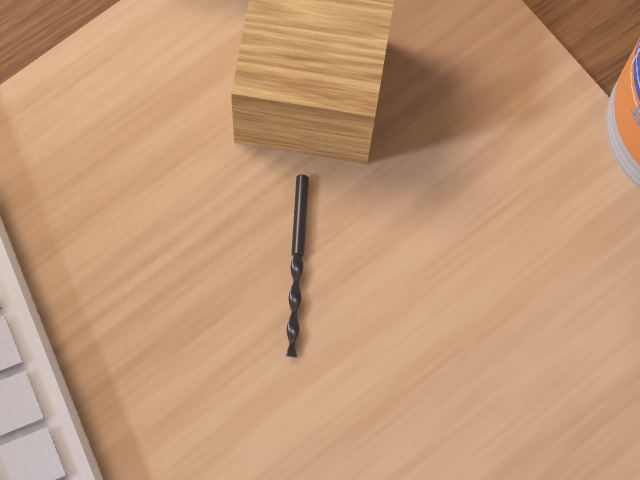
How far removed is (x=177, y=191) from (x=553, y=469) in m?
0.15

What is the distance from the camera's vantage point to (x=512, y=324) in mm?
542

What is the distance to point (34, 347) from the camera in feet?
1.71

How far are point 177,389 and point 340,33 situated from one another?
0.406ft

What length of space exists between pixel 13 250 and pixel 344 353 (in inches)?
4.38

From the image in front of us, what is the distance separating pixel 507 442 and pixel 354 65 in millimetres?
128

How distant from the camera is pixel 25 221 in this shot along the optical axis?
54.7 centimetres

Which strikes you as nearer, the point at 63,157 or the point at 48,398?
the point at 48,398

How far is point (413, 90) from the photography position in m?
0.56

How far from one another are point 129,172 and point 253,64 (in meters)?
0.06

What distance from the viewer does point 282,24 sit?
521mm

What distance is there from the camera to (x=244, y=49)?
1.700 feet

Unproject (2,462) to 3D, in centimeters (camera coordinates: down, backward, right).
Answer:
(6.8, -51.1, -9.7)

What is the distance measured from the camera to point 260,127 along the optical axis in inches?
21.19

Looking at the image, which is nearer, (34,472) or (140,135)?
(34,472)

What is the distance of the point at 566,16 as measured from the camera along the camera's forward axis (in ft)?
1.89

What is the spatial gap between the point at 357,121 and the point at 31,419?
5.34 inches

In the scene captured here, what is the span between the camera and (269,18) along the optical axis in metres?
0.52

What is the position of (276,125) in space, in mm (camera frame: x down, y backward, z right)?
(-37, -534, -14)

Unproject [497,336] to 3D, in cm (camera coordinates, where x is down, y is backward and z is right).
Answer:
(3.1, -54.1, 5.7)

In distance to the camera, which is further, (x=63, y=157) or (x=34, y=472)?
(x=63, y=157)
